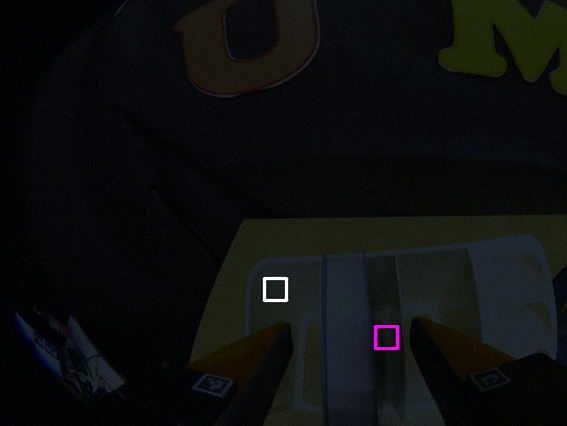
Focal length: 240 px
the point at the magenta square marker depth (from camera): 286 millimeters.
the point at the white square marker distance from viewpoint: 271 millimeters.
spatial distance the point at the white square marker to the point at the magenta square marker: 196 millimeters.
